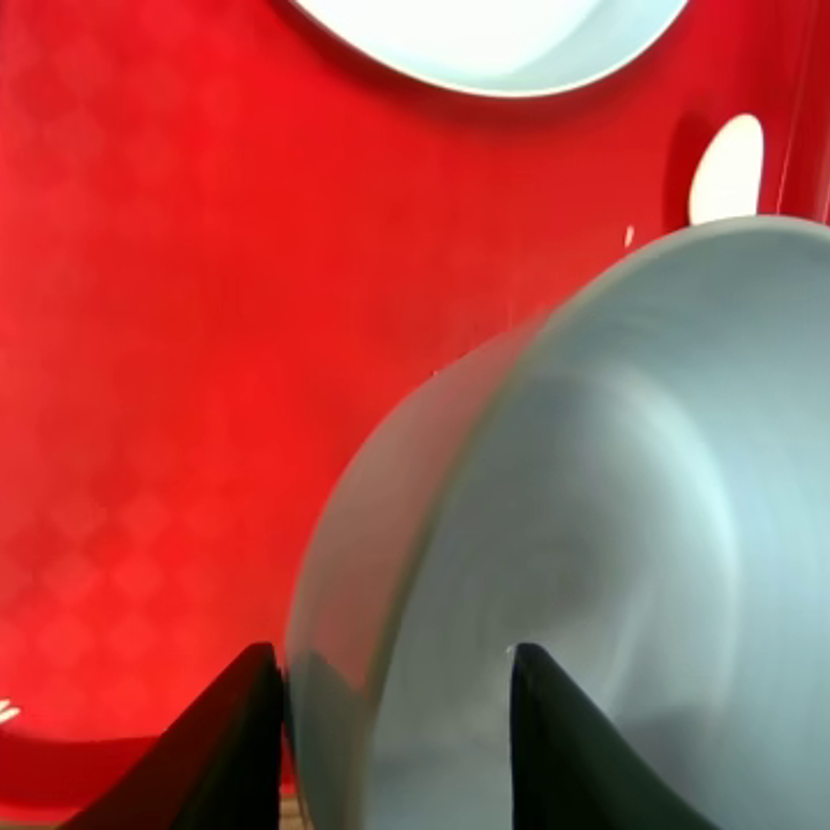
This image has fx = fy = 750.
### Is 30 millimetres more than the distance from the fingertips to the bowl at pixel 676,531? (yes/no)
no

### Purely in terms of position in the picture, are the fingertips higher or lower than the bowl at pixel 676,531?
lower

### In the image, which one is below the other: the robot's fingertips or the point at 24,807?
the point at 24,807

